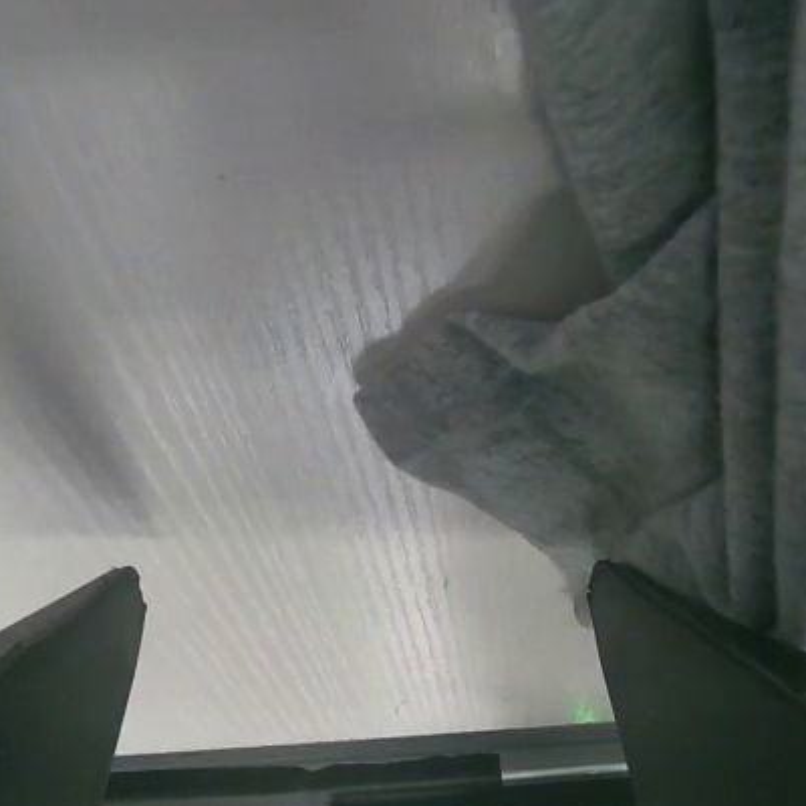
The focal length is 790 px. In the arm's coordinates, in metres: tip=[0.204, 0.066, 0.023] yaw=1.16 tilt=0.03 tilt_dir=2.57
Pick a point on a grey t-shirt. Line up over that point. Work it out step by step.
Grey t-shirt: pixel (764, 420)
Spot straight below the gripper: (361, 500)
Gap right in the picture ≈ 0.053 m
Gap up in the picture ≈ 0.053 m
Picture right, in the arm's axes = (cos(yaw), sin(yaw)) = (cos(1.16), sin(1.16)) = (0.399, 0.917)
Picture up, in the arm's axes = (-sin(yaw), cos(yaw)) = (-0.917, 0.399)
Move = gap right × picture right + gap up × picture up = 0.053 × (0.399, 0.917) + 0.053 × (-0.917, 0.399) = (-0.027, 0.070) m
Target = tip + move = (0.204, 0.066) + (-0.027, 0.070) = (0.177, 0.136) m
Distance to move = √((-0.027)² + 0.070²) = 0.075 m
Lined up before the move (within 0.02 m)? 0.075 ≥ 0.02, so no
